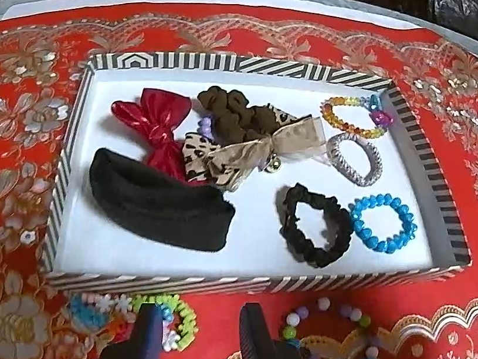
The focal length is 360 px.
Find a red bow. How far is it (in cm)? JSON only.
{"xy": [160, 111], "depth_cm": 30.5}
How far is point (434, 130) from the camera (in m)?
0.372
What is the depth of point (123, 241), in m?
0.263
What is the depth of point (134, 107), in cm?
29.4
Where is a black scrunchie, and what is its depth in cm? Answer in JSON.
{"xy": [304, 249], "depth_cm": 26.2}
